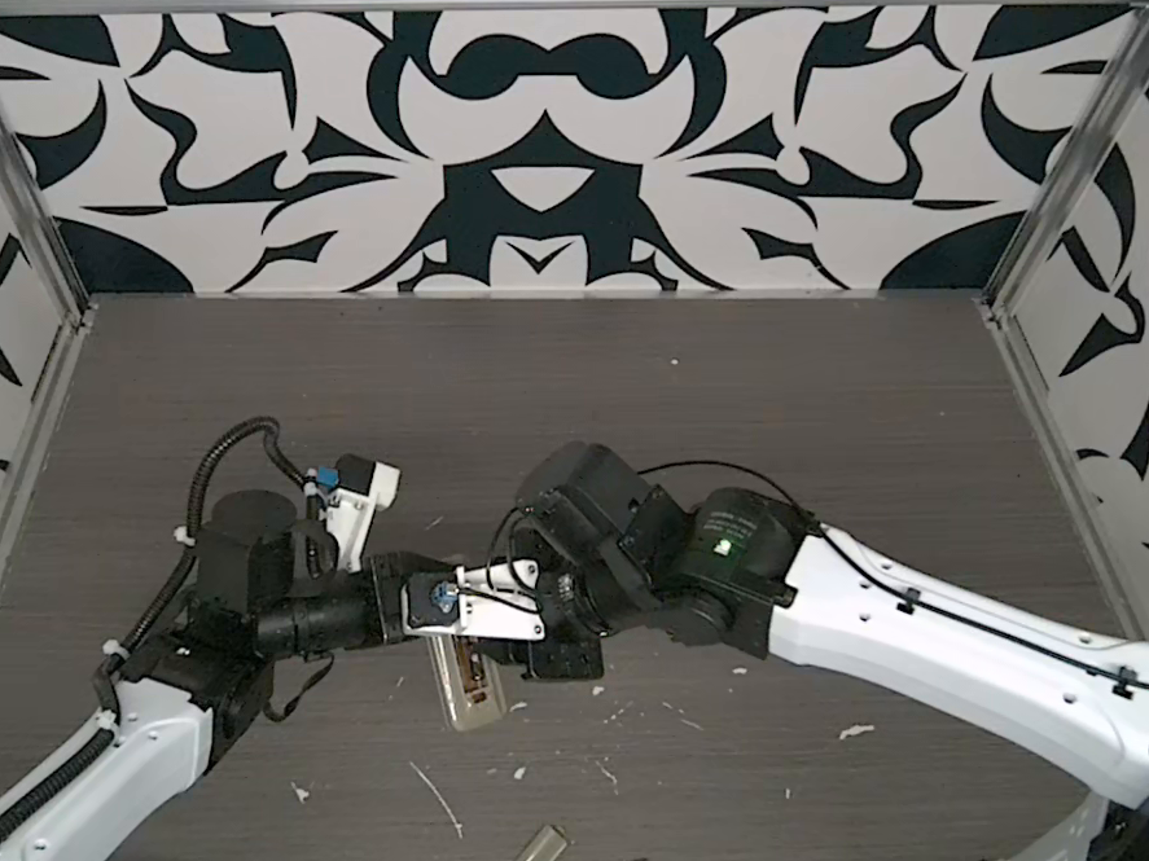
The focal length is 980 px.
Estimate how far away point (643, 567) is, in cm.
55.9
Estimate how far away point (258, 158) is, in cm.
111.7
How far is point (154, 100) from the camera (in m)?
1.055
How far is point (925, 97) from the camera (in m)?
1.071
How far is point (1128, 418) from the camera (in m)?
1.029
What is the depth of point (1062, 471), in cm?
111.9
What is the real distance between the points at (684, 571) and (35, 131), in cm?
90.9
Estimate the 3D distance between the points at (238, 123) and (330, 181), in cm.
11.8
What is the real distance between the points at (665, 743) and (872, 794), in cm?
18.1
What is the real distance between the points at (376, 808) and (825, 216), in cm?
83.7
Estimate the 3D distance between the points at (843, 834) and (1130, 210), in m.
0.713
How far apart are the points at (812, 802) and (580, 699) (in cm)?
21.6
